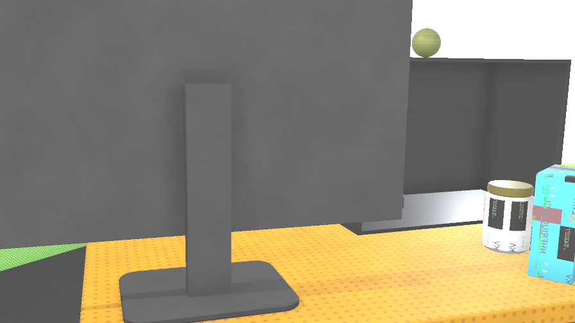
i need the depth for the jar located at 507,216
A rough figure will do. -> ~97 cm
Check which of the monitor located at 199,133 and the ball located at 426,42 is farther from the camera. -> the ball
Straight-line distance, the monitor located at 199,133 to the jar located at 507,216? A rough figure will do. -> ~54 cm
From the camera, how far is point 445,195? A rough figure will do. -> ~136 cm
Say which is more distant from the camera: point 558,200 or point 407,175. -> point 407,175
